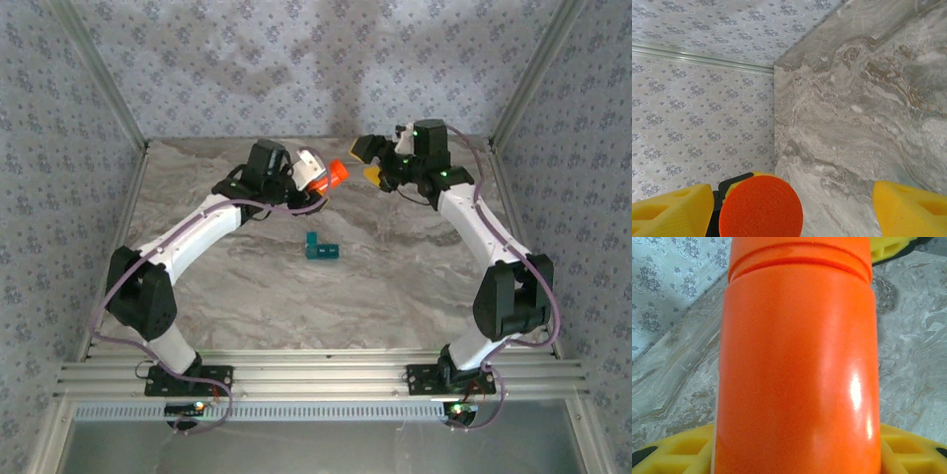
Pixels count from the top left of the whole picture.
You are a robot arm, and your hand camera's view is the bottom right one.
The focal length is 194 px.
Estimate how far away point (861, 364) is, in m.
0.06
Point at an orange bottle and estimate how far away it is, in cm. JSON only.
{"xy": [796, 360], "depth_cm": 5.2}
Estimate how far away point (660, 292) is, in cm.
39.6
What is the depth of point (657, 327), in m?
0.42
